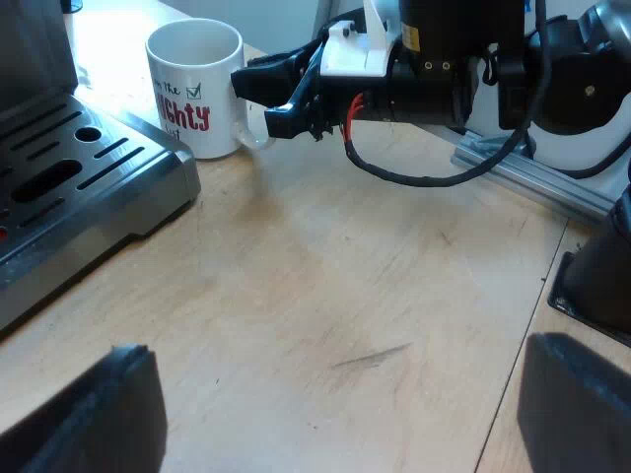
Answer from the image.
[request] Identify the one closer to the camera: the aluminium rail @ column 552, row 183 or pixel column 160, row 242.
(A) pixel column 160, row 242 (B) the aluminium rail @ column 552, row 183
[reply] A
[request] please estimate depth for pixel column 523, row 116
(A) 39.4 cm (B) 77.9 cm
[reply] A
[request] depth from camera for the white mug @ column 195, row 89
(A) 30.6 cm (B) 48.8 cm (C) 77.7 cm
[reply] B
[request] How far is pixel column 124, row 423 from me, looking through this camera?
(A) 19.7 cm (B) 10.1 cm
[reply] B
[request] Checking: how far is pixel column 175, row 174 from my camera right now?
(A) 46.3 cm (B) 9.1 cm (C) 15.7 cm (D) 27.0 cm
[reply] A
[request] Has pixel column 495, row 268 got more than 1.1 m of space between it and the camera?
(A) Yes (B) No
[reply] B
